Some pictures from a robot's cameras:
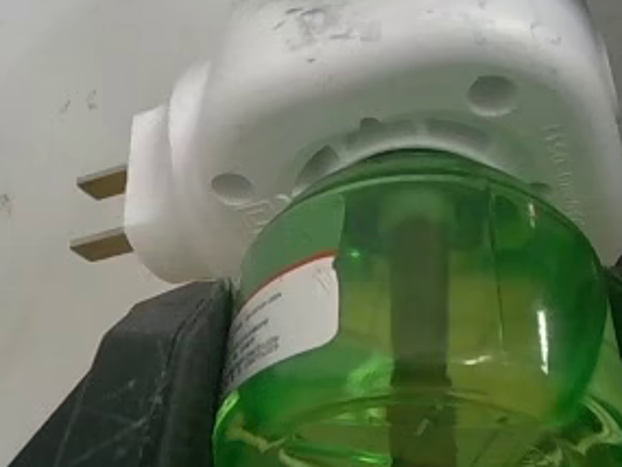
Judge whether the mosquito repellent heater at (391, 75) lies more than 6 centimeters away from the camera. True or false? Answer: true
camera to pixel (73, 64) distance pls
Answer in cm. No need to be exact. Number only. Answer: 21
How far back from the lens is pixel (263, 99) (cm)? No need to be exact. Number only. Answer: 9
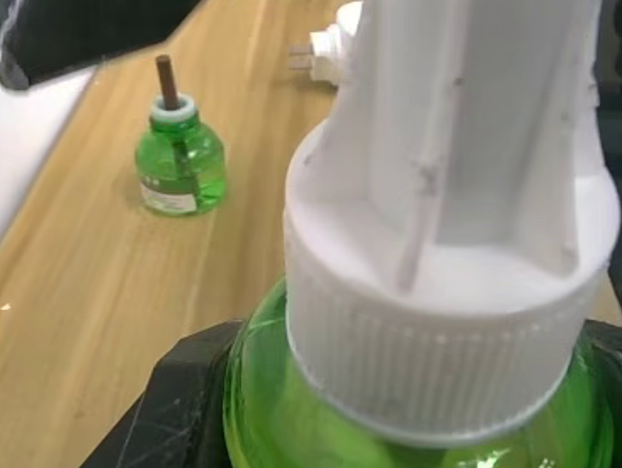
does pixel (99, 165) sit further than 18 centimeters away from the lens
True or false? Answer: true
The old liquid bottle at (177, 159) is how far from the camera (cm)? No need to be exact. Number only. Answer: 32
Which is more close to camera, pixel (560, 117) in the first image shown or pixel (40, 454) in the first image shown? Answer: pixel (40, 454) in the first image shown
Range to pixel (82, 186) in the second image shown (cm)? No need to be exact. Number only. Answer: 35
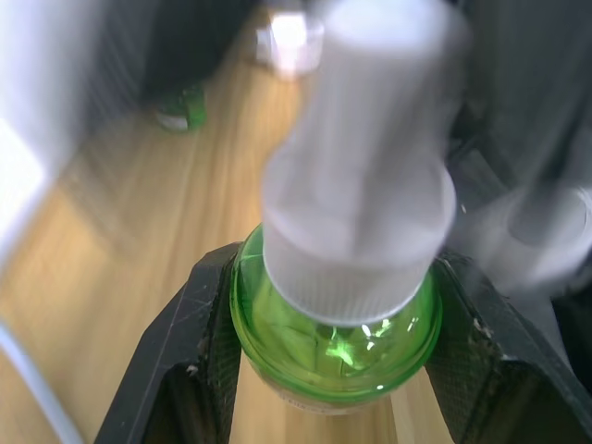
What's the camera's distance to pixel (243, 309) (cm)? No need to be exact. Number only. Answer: 7
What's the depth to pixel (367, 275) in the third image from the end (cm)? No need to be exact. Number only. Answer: 8
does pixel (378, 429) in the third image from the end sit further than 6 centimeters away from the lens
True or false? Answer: true
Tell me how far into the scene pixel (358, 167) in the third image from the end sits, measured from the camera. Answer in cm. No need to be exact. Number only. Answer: 8
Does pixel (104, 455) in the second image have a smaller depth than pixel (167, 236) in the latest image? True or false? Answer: true
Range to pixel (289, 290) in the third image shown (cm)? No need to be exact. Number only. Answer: 6
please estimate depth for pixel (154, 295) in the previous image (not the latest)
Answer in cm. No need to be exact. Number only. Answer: 29
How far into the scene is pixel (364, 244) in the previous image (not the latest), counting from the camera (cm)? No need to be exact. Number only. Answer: 6
